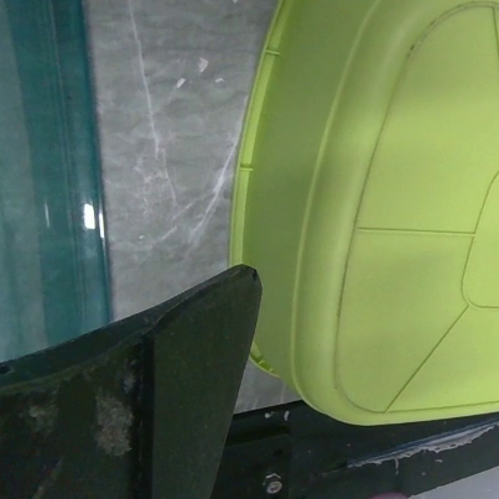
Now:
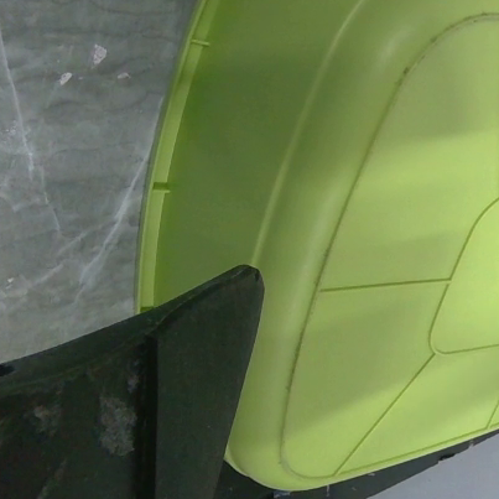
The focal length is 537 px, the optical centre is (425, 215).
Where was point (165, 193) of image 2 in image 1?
[249, 171]
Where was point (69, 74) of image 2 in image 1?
[183, 80]
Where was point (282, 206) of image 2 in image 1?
[327, 158]
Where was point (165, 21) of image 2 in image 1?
[248, 39]
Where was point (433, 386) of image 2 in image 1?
[472, 340]
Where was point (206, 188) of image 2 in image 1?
[276, 160]
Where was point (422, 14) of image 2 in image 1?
[421, 4]
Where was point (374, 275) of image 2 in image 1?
[404, 221]
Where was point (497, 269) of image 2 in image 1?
out of view
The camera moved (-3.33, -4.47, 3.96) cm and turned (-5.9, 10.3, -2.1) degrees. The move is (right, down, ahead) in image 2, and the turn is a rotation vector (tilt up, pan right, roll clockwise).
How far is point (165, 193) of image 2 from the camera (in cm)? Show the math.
Same point in image 1: (249, 171)
Lens distortion: small
Without the rotation = (249, 171) rotated by (5.9, -10.3, 2.1) degrees = (133, 100)
Shift in y = 100 - 193 = -93 px
Pixels from centre = 100 - 215 = -115 px
Depth = (focal length * move down - pixels from centre * move ahead) / shift = (537 * (-4.47) - (-115) * 3.96) / (-93) = (-2400.39 - (-455.4)) / (-93) = -1944.99 / (-93) = 20.9 cm
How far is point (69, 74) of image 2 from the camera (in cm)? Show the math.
Same point in image 1: (183, 80)
Lens distortion: small
Without the rotation = (183, 80) rotated by (5.9, -10.3, 2.1) degrees = (51, -11)
Shift in y = -11 - 74 = -85 px
Pixels from centre = -11 - 215 = -226 px
Depth = (focal length * move down - pixels from centre * move ahead) / shift = (537 * (-4.47) - (-226) * 3.96) / (-85) = (-2400.39 - (-894.96)) / (-85) = -1505.43 / (-85) = 17.7 cm
